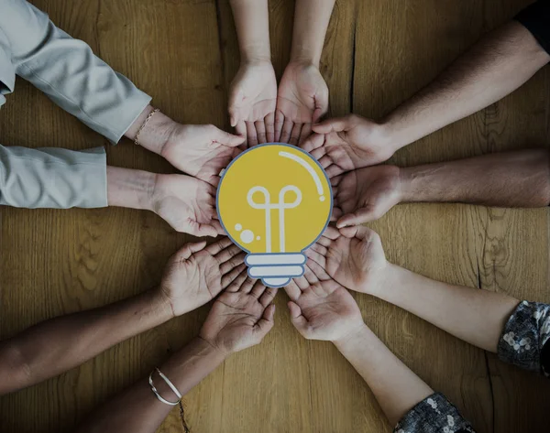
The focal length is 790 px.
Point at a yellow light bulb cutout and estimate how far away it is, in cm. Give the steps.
Location: (275, 209)
Opposite edges: (273, 143), (275, 286)
Apparent size = sqrt((275 - 273)^2 + (286 - 143)^2) = 143 px
True size ≈ 22.0 cm
Depth = focal length * true size / apparent size = 790 * 22.0 / 143 = 121.5 cm
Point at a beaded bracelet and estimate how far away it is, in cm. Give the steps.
Location: (145, 124)
Opposite edges: (134, 143), (156, 108)
Apparent size = sqrt((156 - 134)^2 + (143 - 108)^2) = 41 px
True size ≈ 6.6 cm
Depth = focal length * true size / apparent size = 790 * 6.6 / 41 = 127.2 cm
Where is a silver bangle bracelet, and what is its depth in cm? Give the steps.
Location: (169, 384)
Opposite edges: (151, 372), (177, 404)
Apparent size = sqrt((177 - 151)^2 + (404 - 372)^2) = 41 px
True size ≈ 6.4 cm
Depth = focal length * true size / apparent size = 790 * 6.4 / 41 = 123.3 cm
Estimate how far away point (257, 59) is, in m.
1.27
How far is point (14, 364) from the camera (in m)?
1.22
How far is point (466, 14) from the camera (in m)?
1.31
